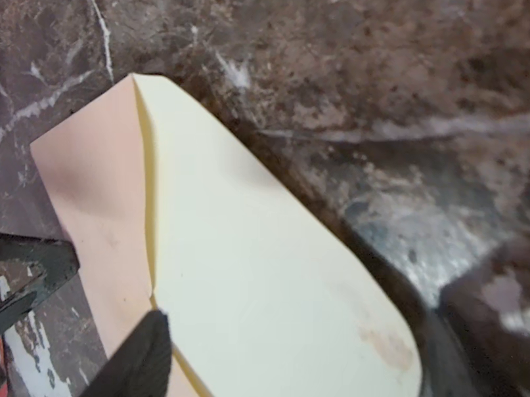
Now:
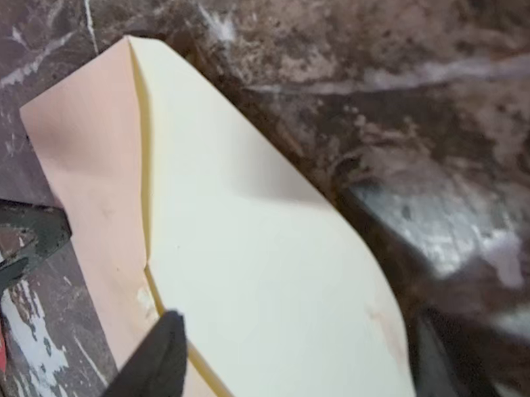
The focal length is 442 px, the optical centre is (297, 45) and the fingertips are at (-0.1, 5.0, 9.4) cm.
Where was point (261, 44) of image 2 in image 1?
[275, 92]
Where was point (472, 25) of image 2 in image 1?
[473, 85]
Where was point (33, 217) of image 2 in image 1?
[42, 251]
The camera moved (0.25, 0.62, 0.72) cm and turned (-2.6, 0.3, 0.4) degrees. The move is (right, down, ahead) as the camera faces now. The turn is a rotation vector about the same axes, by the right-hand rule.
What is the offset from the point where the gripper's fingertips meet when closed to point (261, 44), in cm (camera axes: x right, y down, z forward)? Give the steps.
In image 1: (275, 92)
Lens distortion: small, but non-square pixels can throw off triangulation
Depth ≈ 10.6 cm
Right of the camera = (x − centre x) × depth ÷ focal length = (261 − 297) × 10.6 ÷ 442 = -0.9 cm
Down from the camera = (y − centre y) × depth ÷ focal length = (44 − 45) × 10.6 ÷ 442 = 0.0 cm
From the fingertips = (right, down, depth) − fingertips = (-0.9, 0.0, 10.6) − (-0.1, 5.0, 9.4) = (-0.8, -5.0, 1.2) cm
If I closed now, would that point be between the fingertips? no
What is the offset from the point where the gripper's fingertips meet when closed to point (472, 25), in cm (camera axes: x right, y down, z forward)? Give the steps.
In image 1: (473, 85)
Lens distortion: small, but non-square pixels can throw off triangulation
Depth ≈ 7.6 cm
Right of the camera = (x − centre x) × depth ÷ focal length = (472 − 297) × 7.6 ÷ 442 = 3.0 cm
Down from the camera = (y − centre y) × depth ÷ focal length = (25 − 45) × 7.6 ÷ 442 = -0.3 cm
From the fingertips = (right, down, depth) − fingertips = (3.0, -0.3, 7.6) − (-0.1, 5.0, 9.4) = (3.1, -5.3, -1.8) cm
If I closed now, would that point be between the fingertips? no
